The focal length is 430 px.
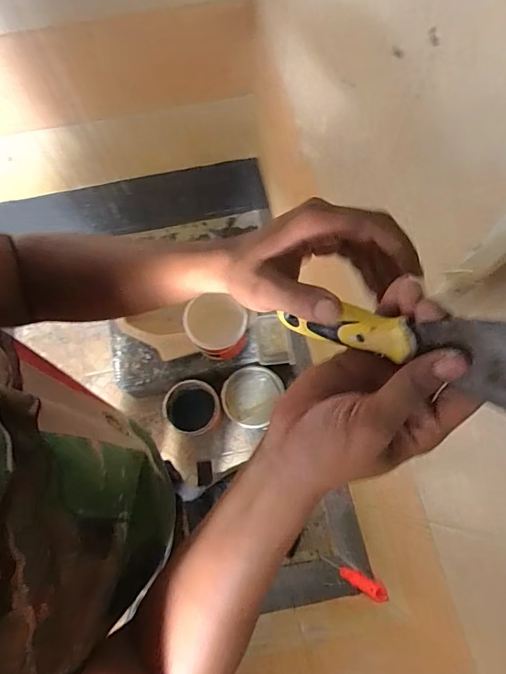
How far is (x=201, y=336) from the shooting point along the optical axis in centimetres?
132.7

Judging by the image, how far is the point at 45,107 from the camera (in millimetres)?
1110

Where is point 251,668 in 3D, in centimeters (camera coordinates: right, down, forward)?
(-0.2, 55.6, 72.5)

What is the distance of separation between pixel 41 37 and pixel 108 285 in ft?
2.847

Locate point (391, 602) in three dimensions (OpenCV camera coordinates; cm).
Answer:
(29.7, 56.9, 92.3)

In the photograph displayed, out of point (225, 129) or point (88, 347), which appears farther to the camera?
point (88, 347)

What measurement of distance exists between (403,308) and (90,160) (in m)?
1.317

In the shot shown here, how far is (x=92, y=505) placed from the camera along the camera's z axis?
13.92 inches

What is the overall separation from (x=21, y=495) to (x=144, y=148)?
1247 millimetres

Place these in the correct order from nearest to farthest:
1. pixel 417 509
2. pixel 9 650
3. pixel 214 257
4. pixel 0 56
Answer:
pixel 9 650
pixel 214 257
pixel 417 509
pixel 0 56

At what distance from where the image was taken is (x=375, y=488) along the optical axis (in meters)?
0.813

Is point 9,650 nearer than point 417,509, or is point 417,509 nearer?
point 9,650

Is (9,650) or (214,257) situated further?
(214,257)

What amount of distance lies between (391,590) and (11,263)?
959mm

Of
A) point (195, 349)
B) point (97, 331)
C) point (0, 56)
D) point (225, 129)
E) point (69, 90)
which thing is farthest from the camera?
point (97, 331)

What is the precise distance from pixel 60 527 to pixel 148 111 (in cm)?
118.0

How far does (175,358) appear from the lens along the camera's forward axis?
60.37 inches

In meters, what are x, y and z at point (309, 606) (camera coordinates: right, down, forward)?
(0.133, 0.637, 1.019)

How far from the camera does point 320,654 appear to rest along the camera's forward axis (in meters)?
0.725

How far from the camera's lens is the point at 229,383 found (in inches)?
60.60

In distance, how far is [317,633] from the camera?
0.831m

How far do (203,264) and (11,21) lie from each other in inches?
38.60

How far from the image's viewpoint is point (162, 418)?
1517 millimetres
